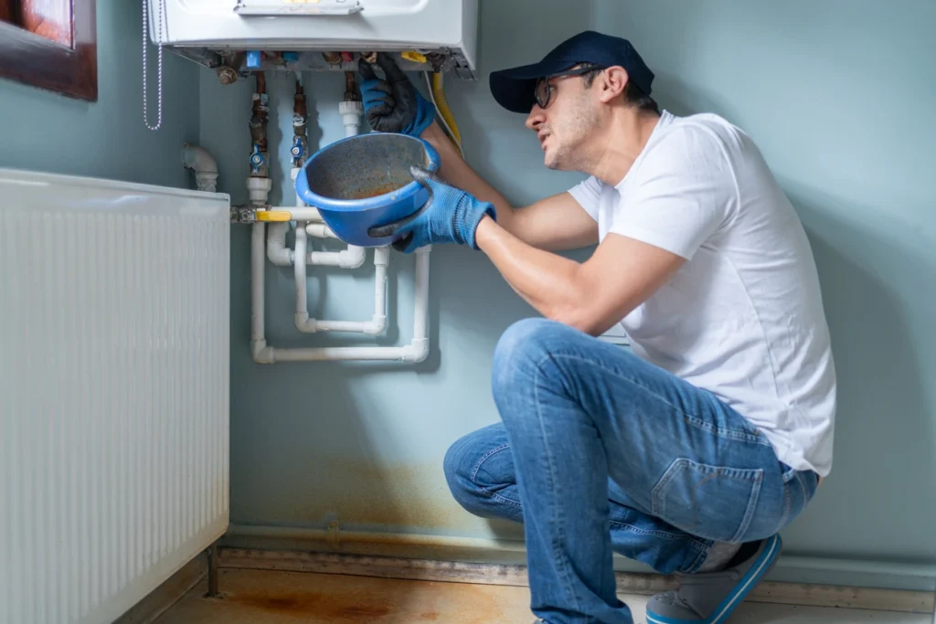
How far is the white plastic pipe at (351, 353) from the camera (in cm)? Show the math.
Opposite edges: (251, 309), (427, 307)
Real size ≈ 36.7 cm
Size in pixels = √((427 - 251)² + (309 - 307)²) = 176 px
Focal length ≈ 790 px
Depth = focal length · real size / size in pixels = 790 · 36.7 / 176 = 164.7 cm
